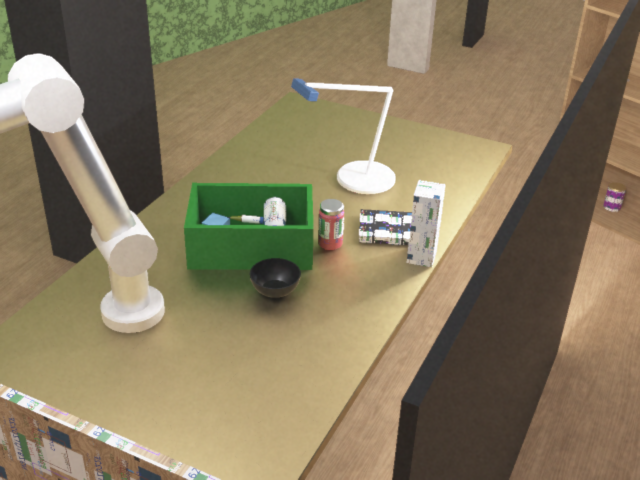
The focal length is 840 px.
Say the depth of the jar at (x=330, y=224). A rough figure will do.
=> About 7 ft
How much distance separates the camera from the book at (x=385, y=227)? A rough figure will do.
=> About 7 ft
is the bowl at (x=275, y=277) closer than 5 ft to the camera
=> No
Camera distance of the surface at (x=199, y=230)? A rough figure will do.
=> About 6 ft
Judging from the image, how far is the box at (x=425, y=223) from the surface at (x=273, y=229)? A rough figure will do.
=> About 1 ft
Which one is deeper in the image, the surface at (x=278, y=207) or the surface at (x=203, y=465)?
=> The surface at (x=278, y=207)
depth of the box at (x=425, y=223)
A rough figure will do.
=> About 6 ft
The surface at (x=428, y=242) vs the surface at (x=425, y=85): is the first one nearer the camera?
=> Yes
